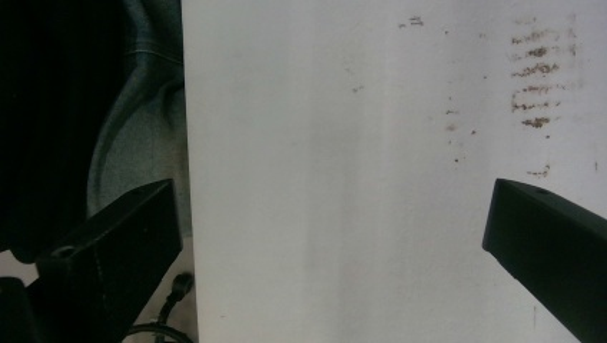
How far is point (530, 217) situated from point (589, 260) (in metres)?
0.016

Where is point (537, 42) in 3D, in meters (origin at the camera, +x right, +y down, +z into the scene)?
(0.152, -0.084, 0.200)

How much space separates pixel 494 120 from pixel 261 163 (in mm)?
159

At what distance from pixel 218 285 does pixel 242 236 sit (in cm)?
4.0

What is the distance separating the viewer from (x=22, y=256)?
30.3cm

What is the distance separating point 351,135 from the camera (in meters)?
0.212

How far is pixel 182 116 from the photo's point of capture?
0.345 m

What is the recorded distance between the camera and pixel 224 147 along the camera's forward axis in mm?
220

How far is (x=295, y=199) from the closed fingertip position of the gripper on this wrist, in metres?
0.107

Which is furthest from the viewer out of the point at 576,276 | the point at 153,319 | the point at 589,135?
the point at 153,319

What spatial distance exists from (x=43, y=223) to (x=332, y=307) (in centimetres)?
27.3

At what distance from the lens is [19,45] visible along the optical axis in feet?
0.776

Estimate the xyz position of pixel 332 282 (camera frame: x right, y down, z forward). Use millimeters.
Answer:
(21, 78, 218)

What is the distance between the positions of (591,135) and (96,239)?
0.882ft

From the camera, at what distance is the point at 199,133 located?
0.221 meters

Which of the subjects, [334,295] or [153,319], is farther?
[153,319]

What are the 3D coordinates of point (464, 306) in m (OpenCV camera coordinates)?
(0.111, 0.093, 0.211)

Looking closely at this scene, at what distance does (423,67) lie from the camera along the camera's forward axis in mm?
206

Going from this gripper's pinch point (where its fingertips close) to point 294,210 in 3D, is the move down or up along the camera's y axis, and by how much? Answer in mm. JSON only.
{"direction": "down", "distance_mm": 21}

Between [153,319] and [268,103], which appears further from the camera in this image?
[153,319]

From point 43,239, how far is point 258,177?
0.775ft

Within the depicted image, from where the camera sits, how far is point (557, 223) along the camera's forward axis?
7.3 centimetres

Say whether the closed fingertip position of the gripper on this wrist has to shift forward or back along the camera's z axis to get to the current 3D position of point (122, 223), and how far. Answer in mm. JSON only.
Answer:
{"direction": "back", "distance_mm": 44}

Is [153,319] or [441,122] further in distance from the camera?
[153,319]

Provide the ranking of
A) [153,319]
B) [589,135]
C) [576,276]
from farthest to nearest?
[153,319]
[589,135]
[576,276]

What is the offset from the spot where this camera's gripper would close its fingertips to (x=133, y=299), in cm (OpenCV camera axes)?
(-4.8, 2.3, -4.1)

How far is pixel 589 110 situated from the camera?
0.199 metres
